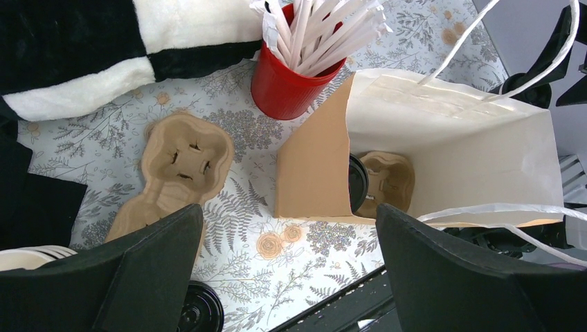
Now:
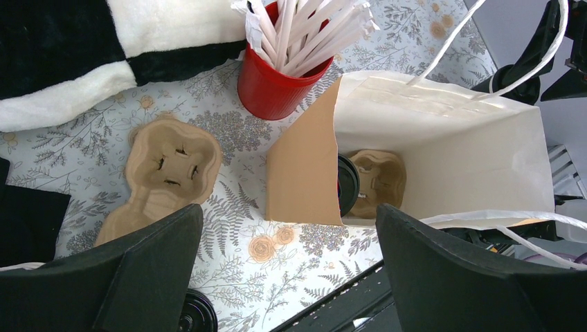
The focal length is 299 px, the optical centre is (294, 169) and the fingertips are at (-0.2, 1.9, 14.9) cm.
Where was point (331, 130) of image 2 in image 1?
[344, 126]
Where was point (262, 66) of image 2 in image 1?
[277, 65]
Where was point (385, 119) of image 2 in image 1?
[395, 119]
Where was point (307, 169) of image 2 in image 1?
[318, 163]
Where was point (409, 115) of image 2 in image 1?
[419, 116]
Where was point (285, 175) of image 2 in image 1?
[295, 171]
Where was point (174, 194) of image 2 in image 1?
[186, 187]
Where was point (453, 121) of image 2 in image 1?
[462, 123]
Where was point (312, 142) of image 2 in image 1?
[323, 138]
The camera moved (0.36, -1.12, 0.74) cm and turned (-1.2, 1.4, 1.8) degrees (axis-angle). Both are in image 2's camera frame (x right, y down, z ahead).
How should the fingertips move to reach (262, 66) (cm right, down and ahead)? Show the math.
In image 1: (277, 65)
Lens distortion: small
Without the rotation = (277, 65) rotated by (1.2, -1.4, -1.8) degrees = (266, 58)
Disparity in y = 58 - 66 = -8 px, too small to triangulate
Depth ≈ 34.2 cm
Right of the camera = (x - centre x) × depth / focal length = (262 - 294) × 34.2 / 299 = -3.7 cm
Down from the camera = (y - centre y) × depth / focal length = (66 - 169) × 34.2 / 299 = -11.8 cm
Offset = (right, down, depth) - fingertips = (-3.7, -11.8, 34.2) - (-0.2, 1.9, 14.9) = (-3.5, -13.7, 19.3) cm
Would closing now pinch that exact spot? no
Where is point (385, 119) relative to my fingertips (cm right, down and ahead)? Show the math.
In image 1: (395, 119)
Lens distortion: small
Without the rotation = (395, 119) rotated by (1.2, -1.4, -1.8) degrees = (386, 110)
Disparity in y = 110 - 119 = -9 px, too small to triangulate
Depth ≈ 32.8 cm
Right of the camera = (x - centre x) × depth / focal length = (385 - 294) × 32.8 / 299 = 10.0 cm
Down from the camera = (y - centre y) × depth / focal length = (119 - 169) × 32.8 / 299 = -5.5 cm
Offset = (right, down, depth) - fingertips = (10.0, -5.5, 32.8) - (-0.2, 1.9, 14.9) = (10.2, -7.4, 17.9) cm
Would closing now pinch that exact spot? no
